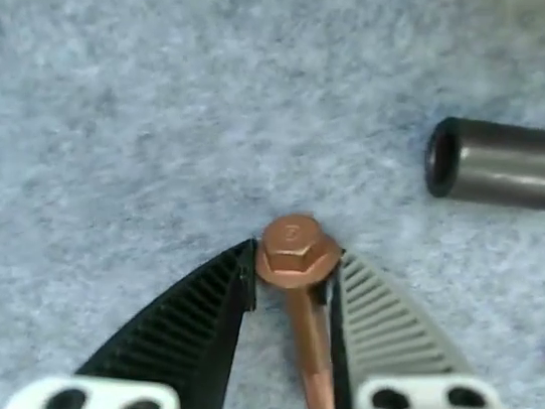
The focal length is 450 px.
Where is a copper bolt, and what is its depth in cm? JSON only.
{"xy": [301, 297], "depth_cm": 11.8}
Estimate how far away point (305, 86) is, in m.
0.116
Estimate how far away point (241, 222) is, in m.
0.133
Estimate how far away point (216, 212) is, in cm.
13.1
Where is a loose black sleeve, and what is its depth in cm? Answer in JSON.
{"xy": [513, 167], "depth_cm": 10.9}
